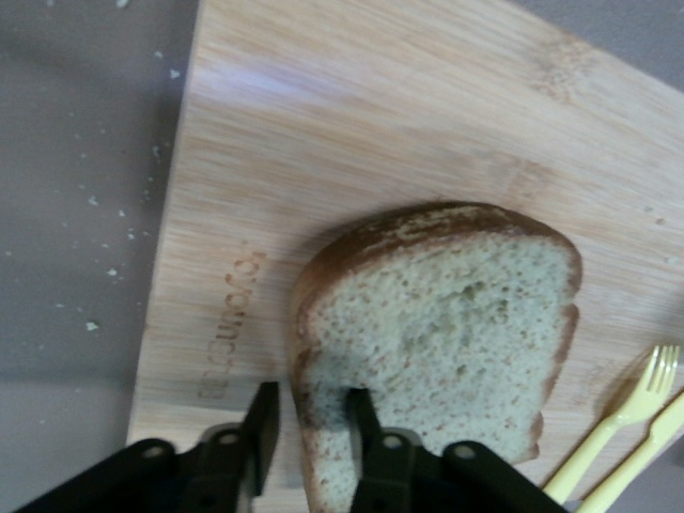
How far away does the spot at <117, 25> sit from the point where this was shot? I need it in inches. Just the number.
4.0
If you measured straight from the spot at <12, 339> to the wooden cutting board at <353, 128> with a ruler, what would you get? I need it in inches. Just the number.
5.4
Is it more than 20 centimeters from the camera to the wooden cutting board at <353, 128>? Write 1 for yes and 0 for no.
0
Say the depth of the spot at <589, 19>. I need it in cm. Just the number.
12.8
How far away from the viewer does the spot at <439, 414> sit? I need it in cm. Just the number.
16.5
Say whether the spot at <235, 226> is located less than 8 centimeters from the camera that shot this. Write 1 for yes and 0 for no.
0
